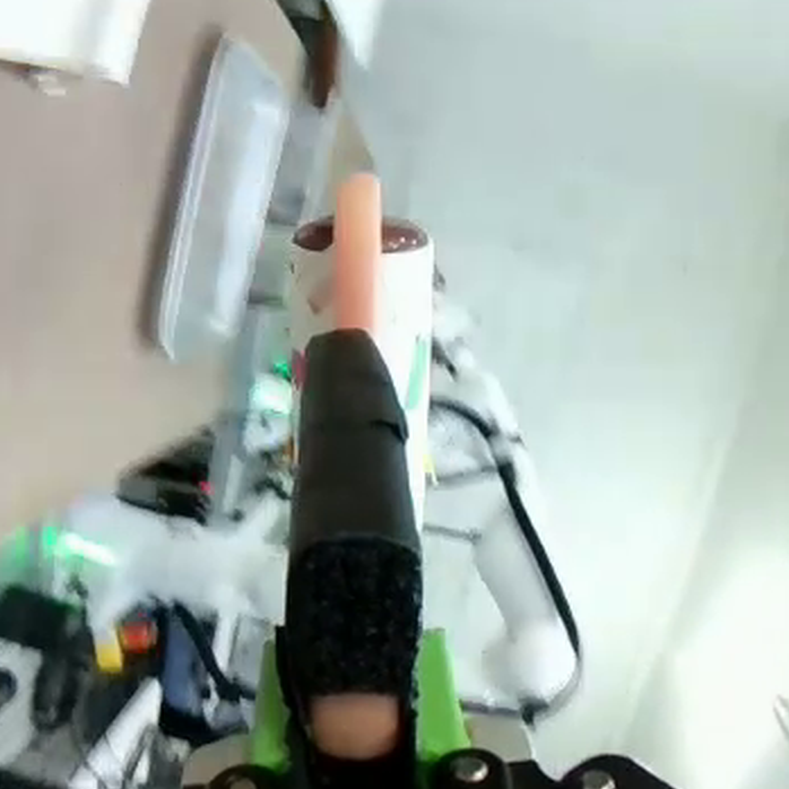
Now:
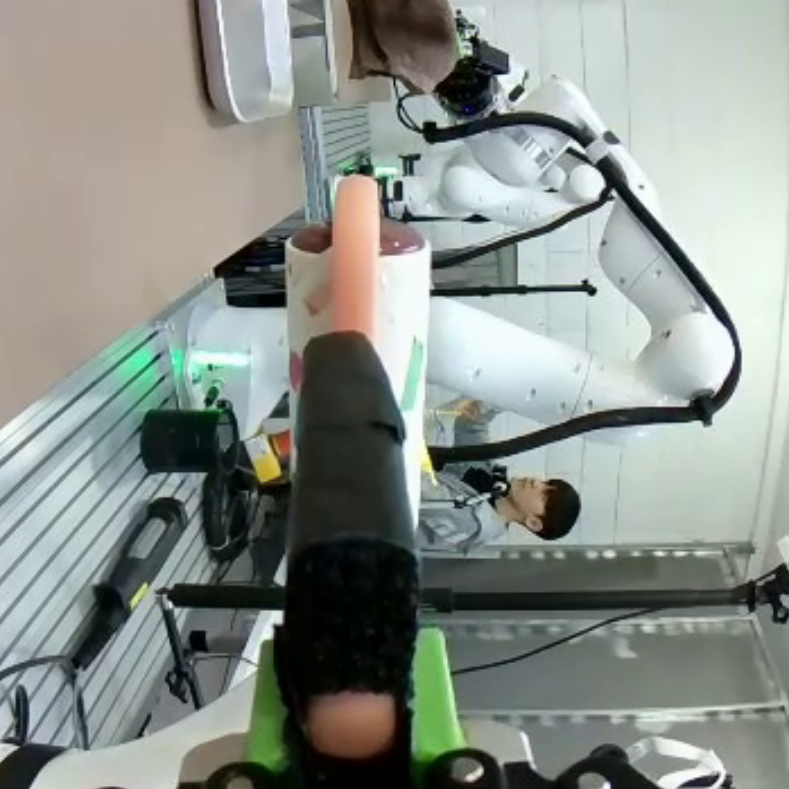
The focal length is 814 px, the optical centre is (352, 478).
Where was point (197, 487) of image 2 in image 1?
[35, 664]
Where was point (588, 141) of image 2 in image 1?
[493, 436]
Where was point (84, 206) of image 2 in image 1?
out of view
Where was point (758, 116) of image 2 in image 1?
[687, 405]
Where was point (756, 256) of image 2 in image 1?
[650, 537]
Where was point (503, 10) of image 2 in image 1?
[475, 248]
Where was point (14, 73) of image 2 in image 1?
out of view
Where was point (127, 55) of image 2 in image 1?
[74, 282]
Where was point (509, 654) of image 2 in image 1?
out of view
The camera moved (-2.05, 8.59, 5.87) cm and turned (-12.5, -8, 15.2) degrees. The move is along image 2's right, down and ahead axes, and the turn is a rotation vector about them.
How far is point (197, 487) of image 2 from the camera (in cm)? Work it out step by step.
Match in image 1: (35, 664)
Lens distortion: too large to triangulate
Depth ≈ 109.5 cm
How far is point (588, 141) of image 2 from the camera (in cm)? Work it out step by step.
Match in image 1: (493, 436)
Lens distortion: too large to triangulate
Depth ≈ 104.5 cm
